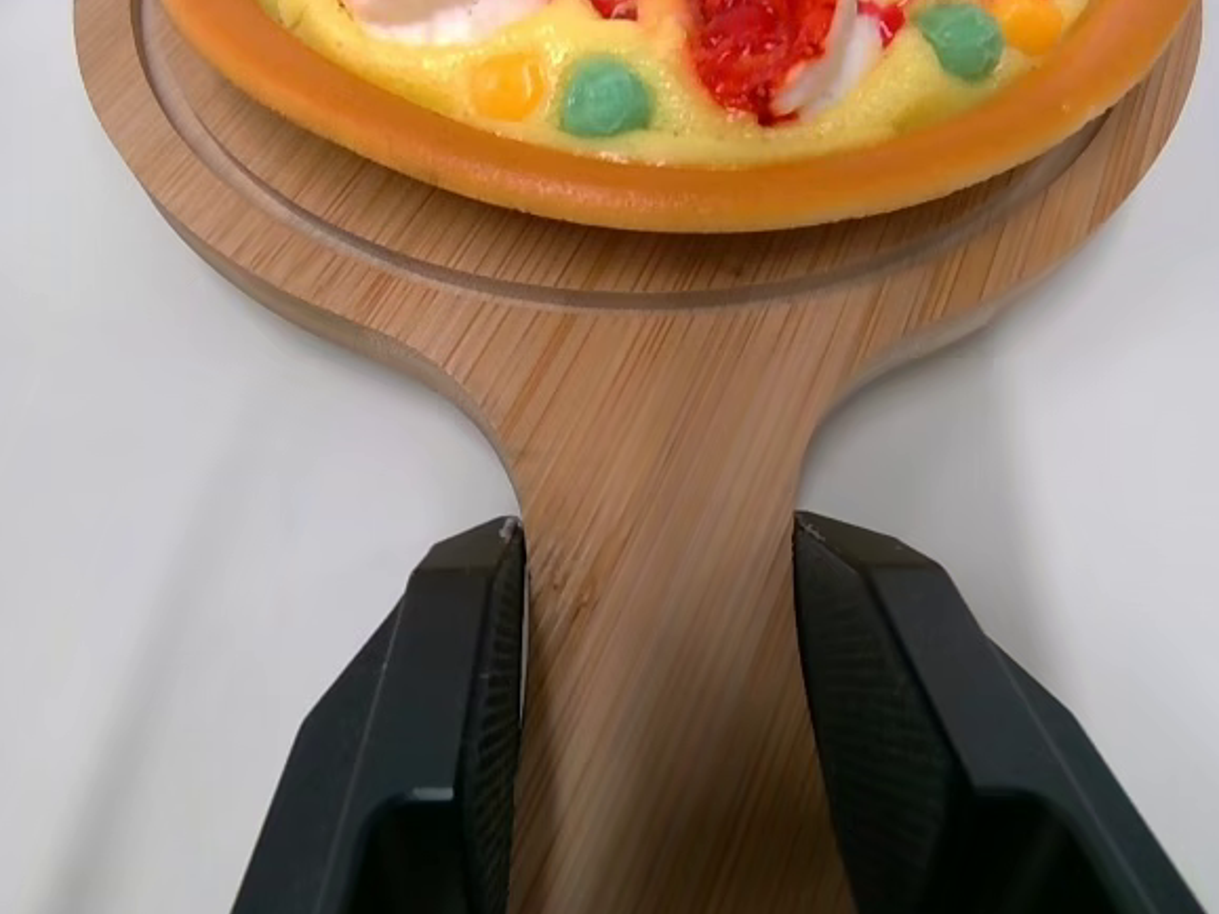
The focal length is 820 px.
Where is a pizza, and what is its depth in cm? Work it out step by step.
Position in the image: (700, 60)
Edges: (329, 61), (1043, 61)
Size in the image = 1043 − 329 = 714 px
Real size ≈ 9.5 cm
Distance = focal length × real size / size in the image = 820 × 9.5 / 714 = 10.9 cm
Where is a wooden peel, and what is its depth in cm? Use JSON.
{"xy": [647, 375], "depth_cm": 10.4}
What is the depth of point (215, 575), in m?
0.109
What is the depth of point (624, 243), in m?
0.109
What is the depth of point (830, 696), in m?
0.081
